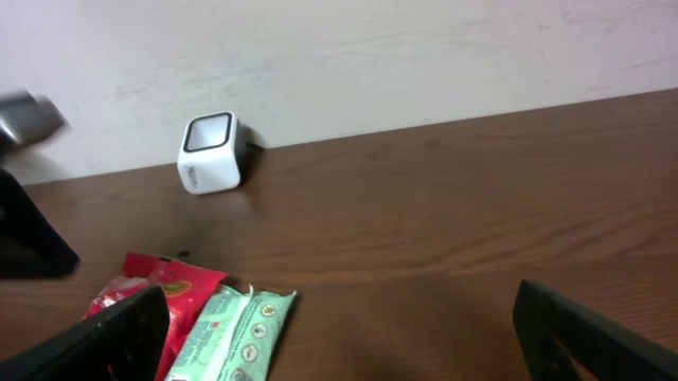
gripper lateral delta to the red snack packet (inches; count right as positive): -5.4
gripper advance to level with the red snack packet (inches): 7.1
